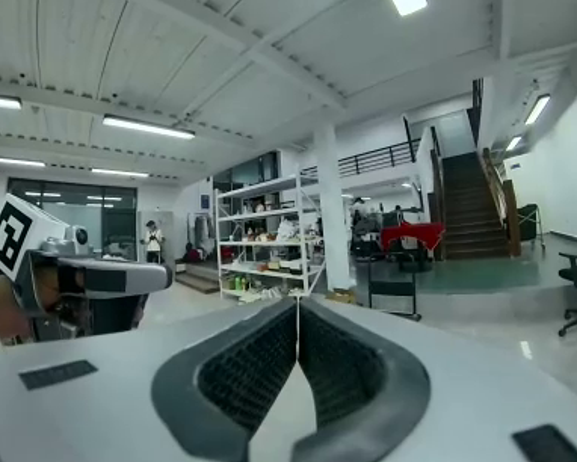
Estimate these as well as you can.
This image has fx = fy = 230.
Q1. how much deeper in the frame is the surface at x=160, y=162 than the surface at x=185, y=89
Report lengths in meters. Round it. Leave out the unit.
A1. 2.5

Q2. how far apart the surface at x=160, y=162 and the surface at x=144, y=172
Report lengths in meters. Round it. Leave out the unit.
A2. 0.5

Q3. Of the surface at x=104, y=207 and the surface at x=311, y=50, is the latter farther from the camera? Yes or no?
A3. No.

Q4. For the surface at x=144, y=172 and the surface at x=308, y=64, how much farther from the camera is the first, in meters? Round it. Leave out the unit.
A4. 2.7

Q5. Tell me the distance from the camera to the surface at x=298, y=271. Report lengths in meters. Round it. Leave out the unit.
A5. 2.9

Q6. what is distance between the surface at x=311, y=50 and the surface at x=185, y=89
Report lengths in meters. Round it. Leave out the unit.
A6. 1.6

